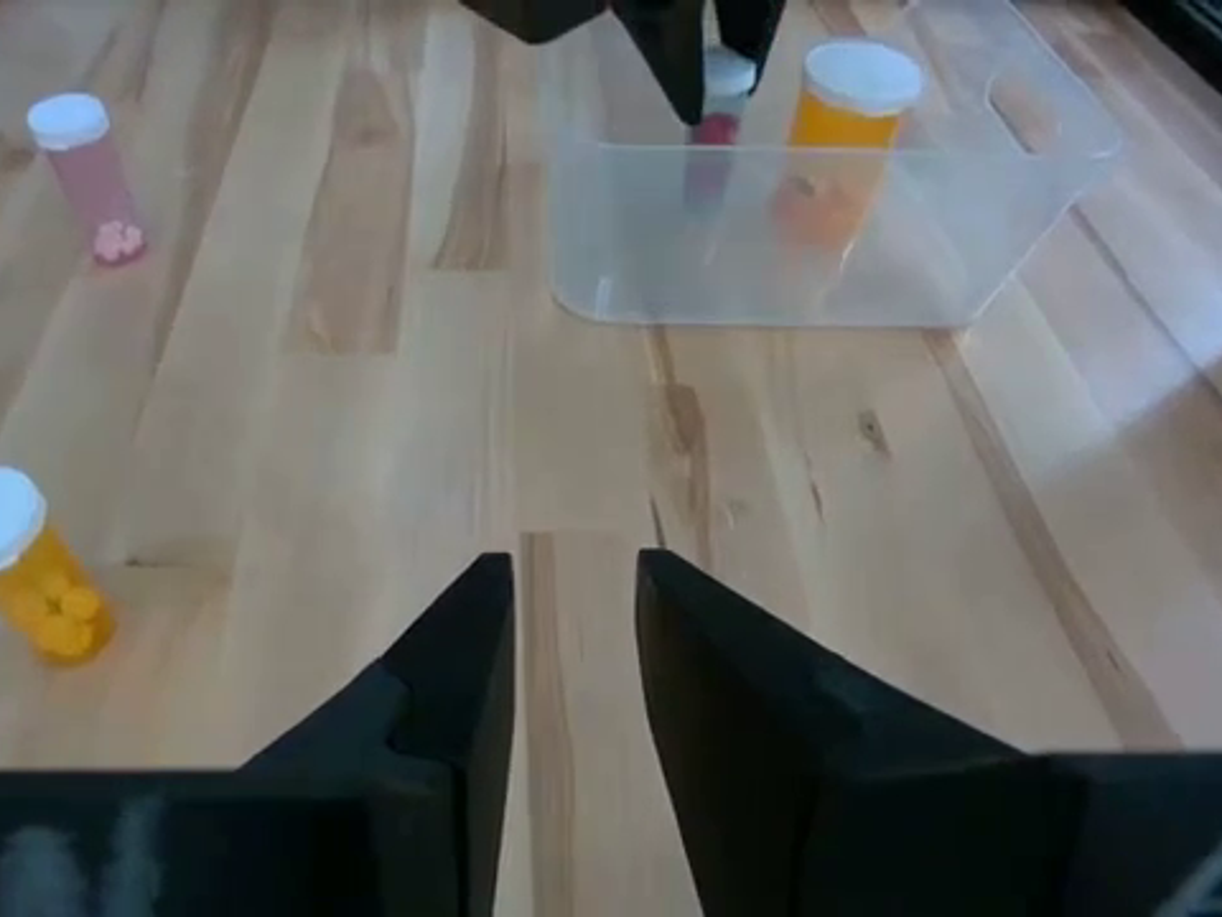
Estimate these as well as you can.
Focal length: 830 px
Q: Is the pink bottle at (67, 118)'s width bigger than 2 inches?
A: nope
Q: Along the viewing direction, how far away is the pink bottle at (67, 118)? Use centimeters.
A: The camera is 29.5 centimeters from the pink bottle at (67, 118).
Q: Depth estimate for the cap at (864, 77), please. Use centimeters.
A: It's roughly 31.1 centimeters from the lens.
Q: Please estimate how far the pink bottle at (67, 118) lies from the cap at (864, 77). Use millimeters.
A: About 294 millimeters apart.
